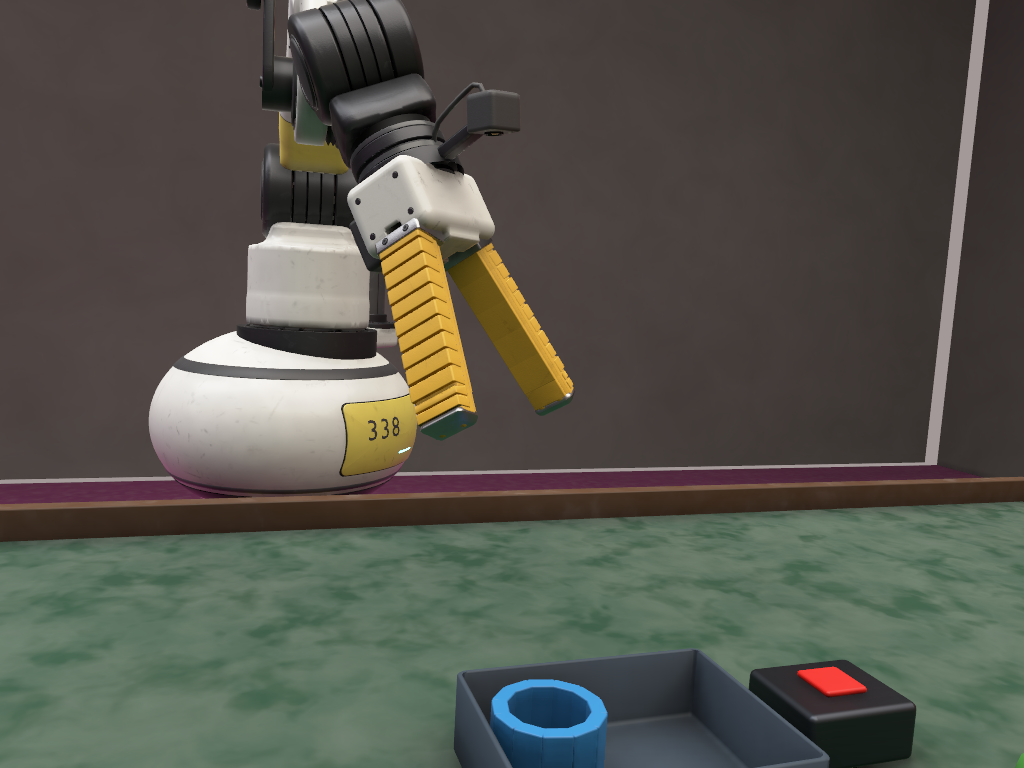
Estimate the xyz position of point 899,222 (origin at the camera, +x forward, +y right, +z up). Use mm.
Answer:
(5221, 2491, 1038)

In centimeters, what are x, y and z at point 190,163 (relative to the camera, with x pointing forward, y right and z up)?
(390.1, -154.4, 105.9)

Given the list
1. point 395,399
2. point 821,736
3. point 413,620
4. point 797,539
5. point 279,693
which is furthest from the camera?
point 395,399

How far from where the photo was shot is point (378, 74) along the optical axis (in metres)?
0.513

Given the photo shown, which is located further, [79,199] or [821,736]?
[79,199]

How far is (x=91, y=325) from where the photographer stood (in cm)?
385.5

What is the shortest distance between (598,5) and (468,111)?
441.7cm

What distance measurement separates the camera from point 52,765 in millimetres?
412

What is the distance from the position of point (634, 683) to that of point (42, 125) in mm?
4130

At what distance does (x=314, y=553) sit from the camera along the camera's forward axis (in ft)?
2.474

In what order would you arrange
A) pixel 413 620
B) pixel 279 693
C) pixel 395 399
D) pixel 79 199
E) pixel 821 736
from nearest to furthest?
pixel 821 736 < pixel 279 693 < pixel 413 620 < pixel 395 399 < pixel 79 199

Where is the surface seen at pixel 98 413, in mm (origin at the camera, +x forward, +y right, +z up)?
(3911, -1992, -142)

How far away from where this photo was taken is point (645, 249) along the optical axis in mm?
4694

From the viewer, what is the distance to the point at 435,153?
1.628 feet

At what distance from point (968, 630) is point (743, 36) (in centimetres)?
473.5

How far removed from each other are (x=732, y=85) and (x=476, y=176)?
1.655m

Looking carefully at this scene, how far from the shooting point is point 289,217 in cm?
98.5

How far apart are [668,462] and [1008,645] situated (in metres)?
4.332

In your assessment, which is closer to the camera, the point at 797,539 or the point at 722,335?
the point at 797,539

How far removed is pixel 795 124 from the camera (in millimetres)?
4898

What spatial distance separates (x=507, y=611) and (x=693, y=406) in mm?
4418

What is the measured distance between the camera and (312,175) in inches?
38.55

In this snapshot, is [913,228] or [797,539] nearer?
[797,539]
